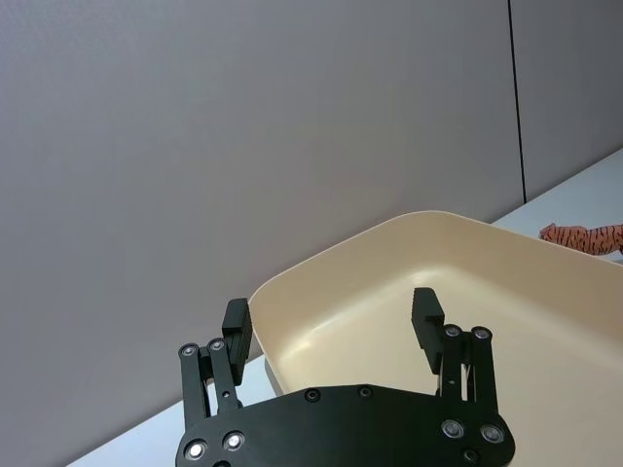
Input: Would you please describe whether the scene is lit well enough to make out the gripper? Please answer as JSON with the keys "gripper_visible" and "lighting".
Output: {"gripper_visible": true, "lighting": "soft and adequate, with the wall looking rather dim"}
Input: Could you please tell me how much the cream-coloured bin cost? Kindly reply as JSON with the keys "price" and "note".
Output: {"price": null, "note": "The photo doesn't show what the bin cost, so I can't tell."}
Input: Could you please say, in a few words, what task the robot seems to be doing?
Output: Possibly picking or placing items at a bin
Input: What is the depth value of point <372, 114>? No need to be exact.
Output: 41 cm
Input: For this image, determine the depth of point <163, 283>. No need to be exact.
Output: 36 cm
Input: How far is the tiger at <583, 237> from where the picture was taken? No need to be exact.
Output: 38 cm
